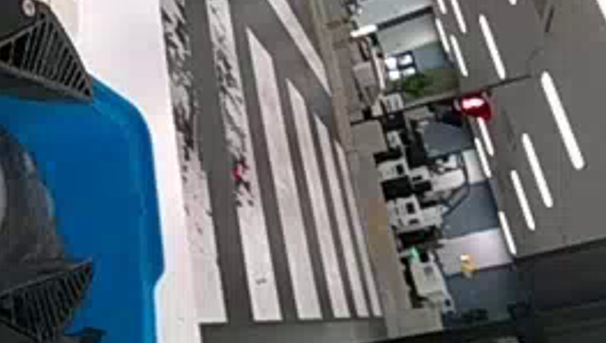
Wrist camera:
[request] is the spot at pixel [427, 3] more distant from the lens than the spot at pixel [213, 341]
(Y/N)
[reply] Y.
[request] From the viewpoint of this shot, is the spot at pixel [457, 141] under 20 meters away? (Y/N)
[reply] Y.
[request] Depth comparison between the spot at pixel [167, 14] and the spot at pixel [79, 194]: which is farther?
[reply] The spot at pixel [167, 14] is further.
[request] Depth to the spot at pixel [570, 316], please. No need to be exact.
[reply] Around 1.3 meters.
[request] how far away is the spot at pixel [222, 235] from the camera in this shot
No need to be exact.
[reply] I'd estimate 2.4 meters.
